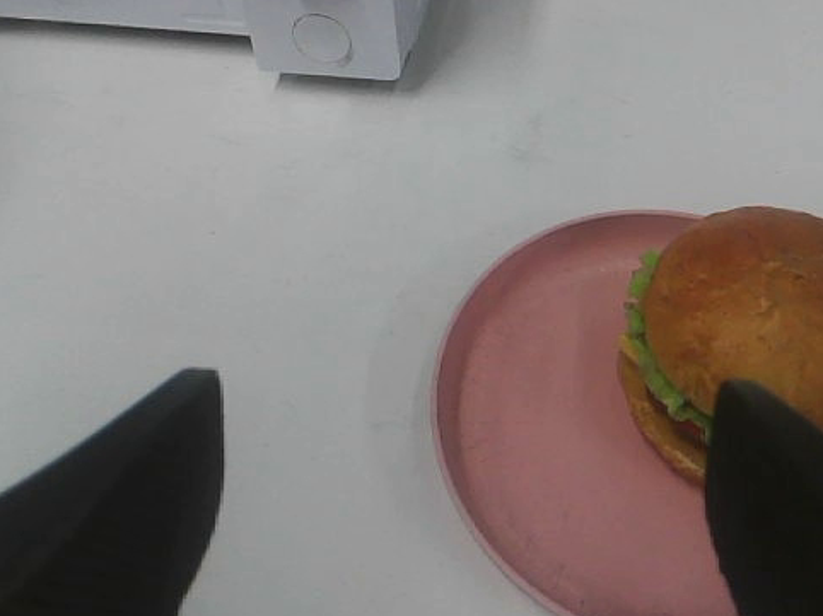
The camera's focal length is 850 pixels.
From fingertips to the pink plate at [545, 449], what's the distance (millimeters)?
Approximately 269 millimetres
distance left right from fingers to the burger at [774, 323] (millimeters)?
Right: 111 millimetres
Looking down the gripper's axis, how far ahead of the tips is the burger at [774, 323] (millimeters)?
Approximately 169 millimetres
